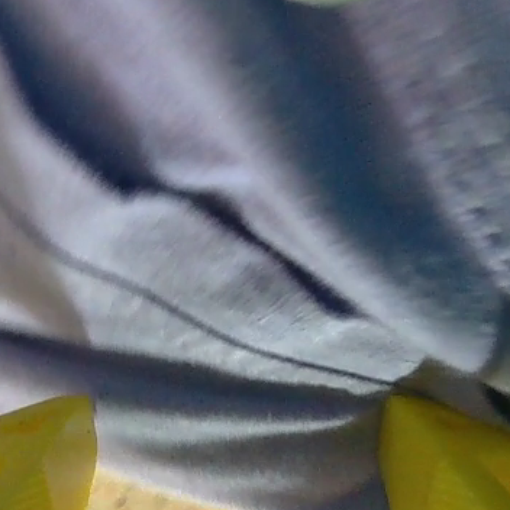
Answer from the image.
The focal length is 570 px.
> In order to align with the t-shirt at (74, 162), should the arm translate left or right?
left
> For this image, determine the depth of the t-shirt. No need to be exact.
4 in
